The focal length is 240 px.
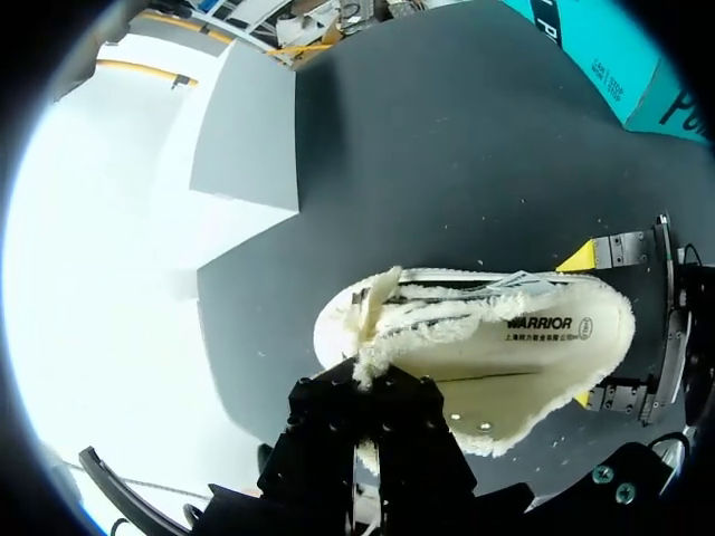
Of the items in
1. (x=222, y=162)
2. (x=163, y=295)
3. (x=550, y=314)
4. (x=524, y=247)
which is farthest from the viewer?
(x=163, y=295)

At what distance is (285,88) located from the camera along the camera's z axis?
0.875ft

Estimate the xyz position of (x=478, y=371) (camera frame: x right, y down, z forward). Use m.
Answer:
(0.080, 0.068, 0.142)

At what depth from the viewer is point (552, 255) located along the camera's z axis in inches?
5.65

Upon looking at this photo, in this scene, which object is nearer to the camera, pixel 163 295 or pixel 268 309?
pixel 268 309

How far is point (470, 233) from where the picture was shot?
0.179 meters

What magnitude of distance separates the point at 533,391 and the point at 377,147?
10.12 inches

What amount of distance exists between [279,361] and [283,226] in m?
0.185

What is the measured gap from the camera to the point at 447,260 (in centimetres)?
18.9

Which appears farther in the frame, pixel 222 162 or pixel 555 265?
pixel 222 162

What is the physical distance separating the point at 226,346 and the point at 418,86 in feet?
1.691

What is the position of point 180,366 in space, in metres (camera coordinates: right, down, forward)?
(-0.911, 0.460, 0.841)

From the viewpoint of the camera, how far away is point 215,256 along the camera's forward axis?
38.1cm

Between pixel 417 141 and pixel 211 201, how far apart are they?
20.3 cm

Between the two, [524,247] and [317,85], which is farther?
[317,85]

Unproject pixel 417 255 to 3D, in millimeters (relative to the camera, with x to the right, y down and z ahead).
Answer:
(47, -17, 203)

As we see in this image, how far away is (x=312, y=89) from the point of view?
0.267 meters

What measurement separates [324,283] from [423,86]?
246mm

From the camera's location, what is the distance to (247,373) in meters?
0.353

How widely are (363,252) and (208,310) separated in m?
0.402

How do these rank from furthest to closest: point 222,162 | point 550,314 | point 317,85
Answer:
point 317,85
point 222,162
point 550,314

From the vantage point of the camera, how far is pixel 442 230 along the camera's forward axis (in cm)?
19.1

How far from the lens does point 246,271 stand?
33.3cm
